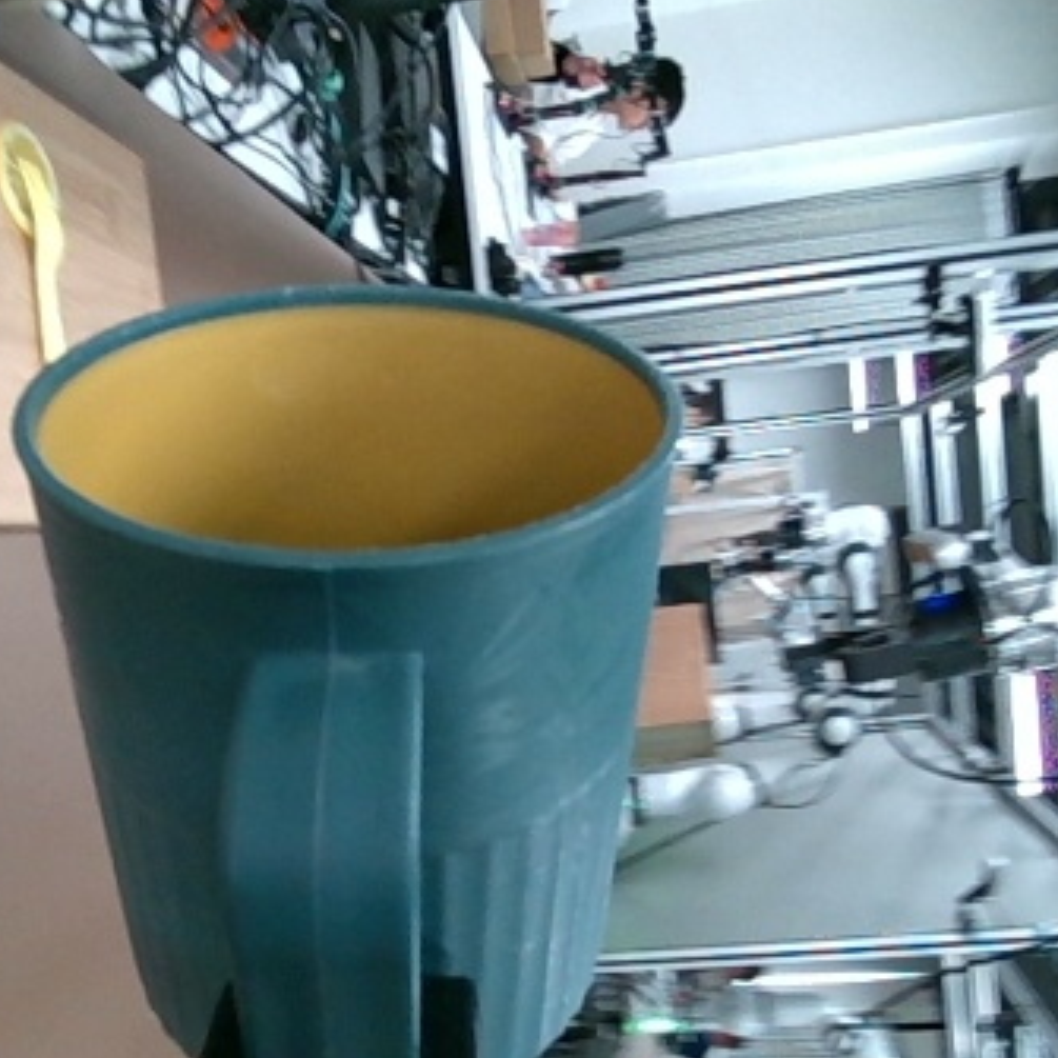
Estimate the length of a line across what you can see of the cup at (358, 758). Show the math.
Real span ≈ 6.8 cm
Opposite edges: (106, 817), (635, 695)
Span in pixels = √((635 - 106)² + (817 - 695)²) = 543 px
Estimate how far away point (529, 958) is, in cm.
15.5
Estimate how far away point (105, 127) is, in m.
0.73
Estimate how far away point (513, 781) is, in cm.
13.7
